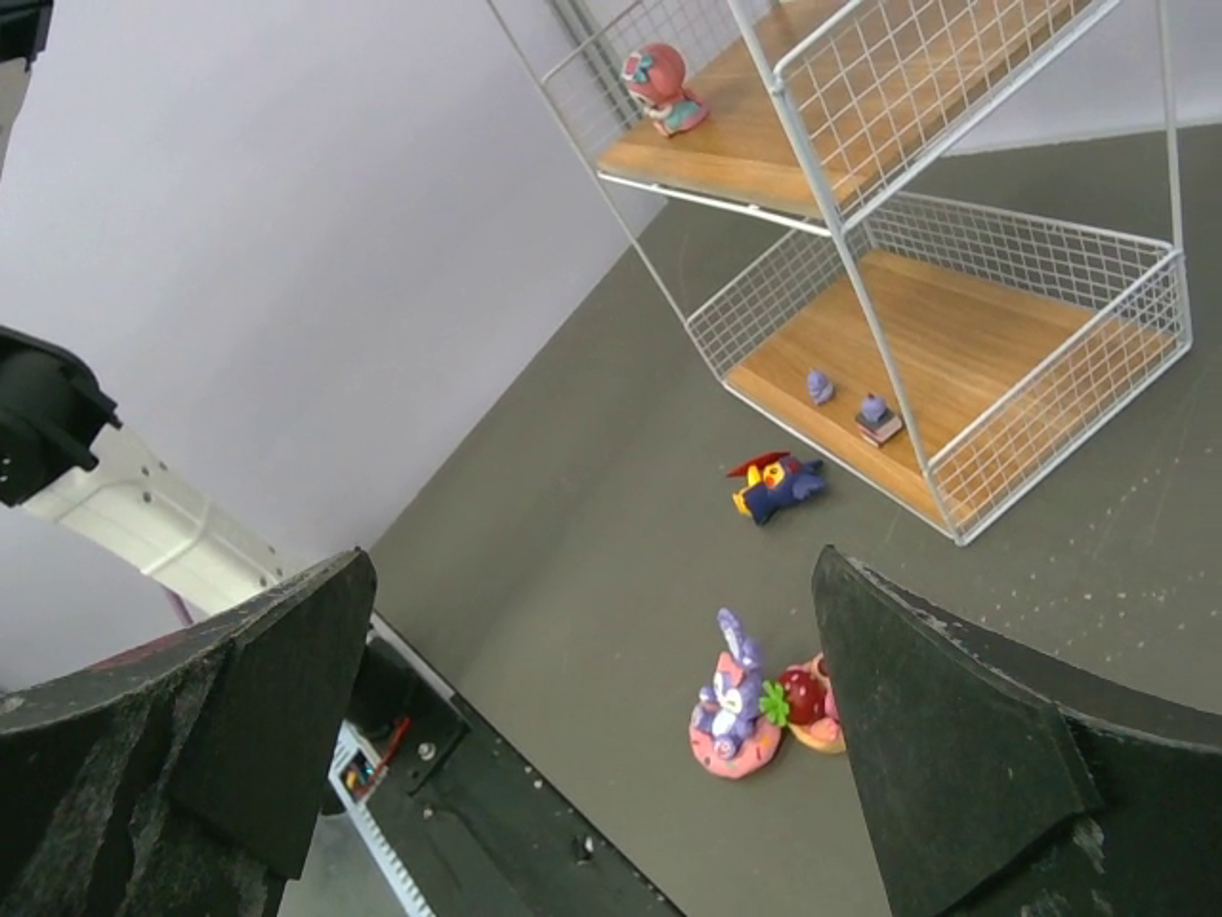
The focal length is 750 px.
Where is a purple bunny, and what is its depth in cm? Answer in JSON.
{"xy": [728, 711], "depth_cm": 45.1}
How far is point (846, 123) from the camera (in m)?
0.378
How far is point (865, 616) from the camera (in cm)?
12.2
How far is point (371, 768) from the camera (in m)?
0.641
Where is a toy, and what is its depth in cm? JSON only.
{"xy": [655, 71], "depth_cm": 46.8}
